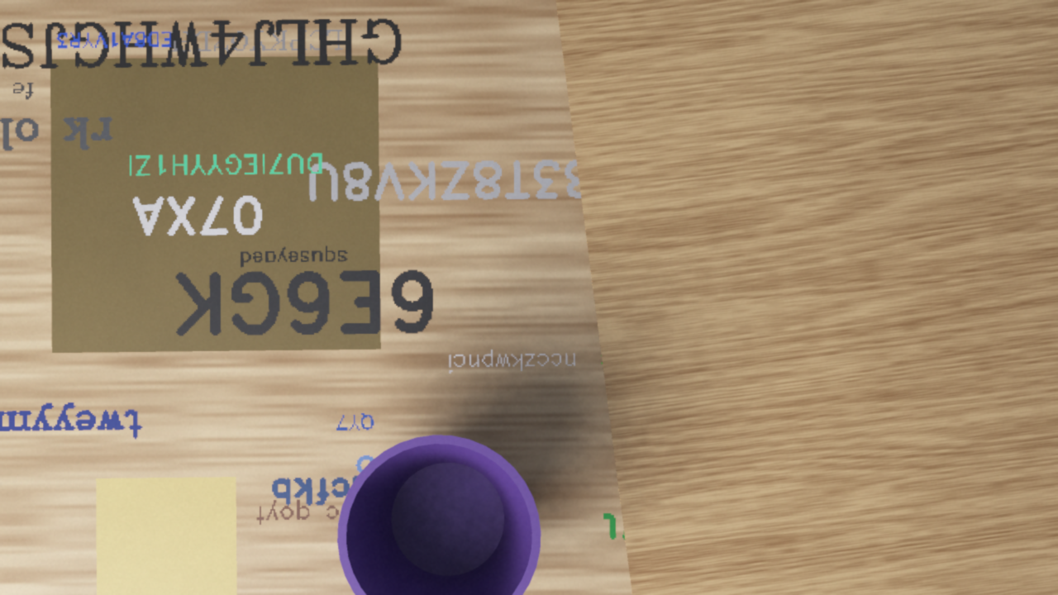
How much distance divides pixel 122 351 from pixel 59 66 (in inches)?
4.37

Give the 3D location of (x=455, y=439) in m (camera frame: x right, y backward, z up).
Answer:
(-0.025, -0.702, -0.048)

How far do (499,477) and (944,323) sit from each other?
18.2 cm

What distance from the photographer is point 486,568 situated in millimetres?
765

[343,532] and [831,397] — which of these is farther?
[831,397]

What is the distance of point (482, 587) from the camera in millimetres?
742

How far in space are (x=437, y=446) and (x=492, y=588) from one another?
2.28 inches

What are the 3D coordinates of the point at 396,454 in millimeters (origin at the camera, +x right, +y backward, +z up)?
(-45, -702, -53)

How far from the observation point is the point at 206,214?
2.569 feet

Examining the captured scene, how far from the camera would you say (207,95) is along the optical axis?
0.784 m

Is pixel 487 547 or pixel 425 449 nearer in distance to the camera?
pixel 425 449

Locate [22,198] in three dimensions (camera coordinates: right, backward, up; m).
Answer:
(-0.192, -0.783, 0.037)

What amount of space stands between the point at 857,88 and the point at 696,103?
0.061 m

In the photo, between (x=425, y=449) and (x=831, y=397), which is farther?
(x=831, y=397)

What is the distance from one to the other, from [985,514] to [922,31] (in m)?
0.184

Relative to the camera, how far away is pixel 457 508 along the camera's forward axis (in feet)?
2.546

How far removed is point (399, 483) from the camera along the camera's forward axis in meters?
0.767

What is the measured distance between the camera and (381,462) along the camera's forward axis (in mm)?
702

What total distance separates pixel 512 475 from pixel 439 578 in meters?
0.087

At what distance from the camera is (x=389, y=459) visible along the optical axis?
2.310 ft

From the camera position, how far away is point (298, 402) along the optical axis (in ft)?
2.562
